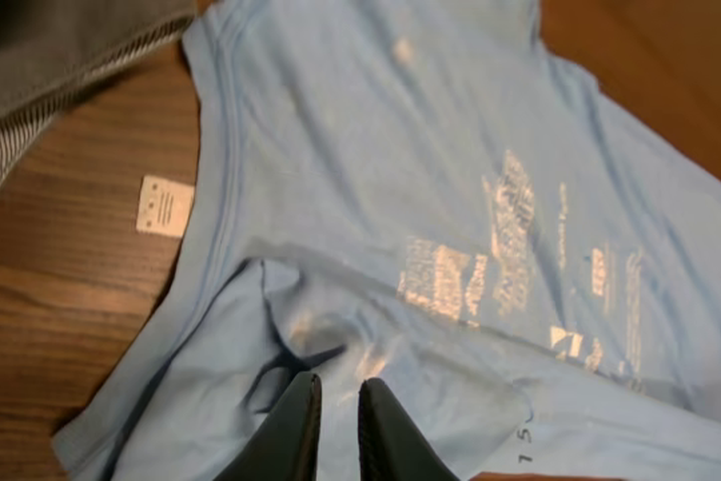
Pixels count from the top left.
Input: What side-to-side motion aligns the claw with the blue cloth seen at (458,239) in mm? Number only. Positive means left.
Output: -81
Input: In 3D, how far are the fingertips from the white label seen at (164,194) in mm? Number only.
Output: 151
Input: Robot self-check: advance 100 mm in gripper direction; still short of the blue cloth seen at (458,239)?
Output: Yes
